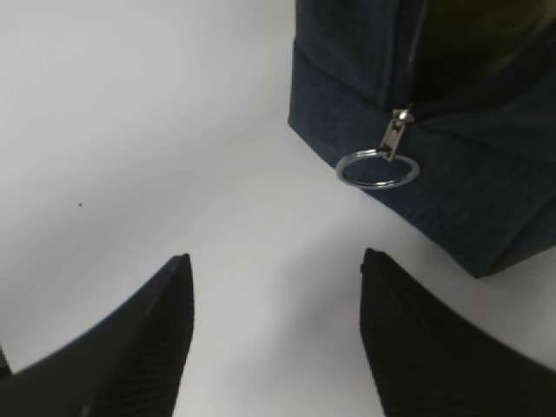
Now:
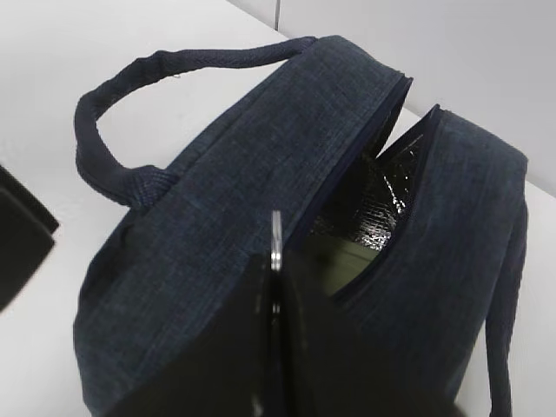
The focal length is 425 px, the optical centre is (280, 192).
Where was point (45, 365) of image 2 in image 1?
[210, 76]
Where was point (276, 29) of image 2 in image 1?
out of view
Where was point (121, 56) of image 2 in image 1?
out of view
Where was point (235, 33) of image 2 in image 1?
out of view
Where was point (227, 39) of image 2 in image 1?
out of view
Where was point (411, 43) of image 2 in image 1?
out of view
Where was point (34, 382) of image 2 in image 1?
[199, 92]
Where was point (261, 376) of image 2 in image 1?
on the gripper
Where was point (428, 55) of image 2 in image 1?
out of view
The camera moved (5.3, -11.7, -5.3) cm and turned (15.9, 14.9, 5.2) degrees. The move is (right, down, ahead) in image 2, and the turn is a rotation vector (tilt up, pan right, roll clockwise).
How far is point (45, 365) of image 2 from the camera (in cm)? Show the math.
In image 1: (210, 76)
Lens distortion: small
Without the rotation = (210, 76) rotated by (-15.9, -14.9, -5.2) degrees = (87, 205)
Shift in y = 205 − 365 = -160 px
Pixels from centre = 205 − 192 = 13 px
Depth = (focal length × move down − pixels from centre × move ahead) ÷ shift = (425 × (-11.7) − 13 × (-5.3)) ÷ (-160) = (-4972.5 − (-68.9)) ÷ (-160) = -4903.6 ÷ (-160) = 30.6 cm
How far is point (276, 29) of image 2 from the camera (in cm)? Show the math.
In image 1: out of view, so can't triangulate
Depth by eye ≈ 56.4 cm
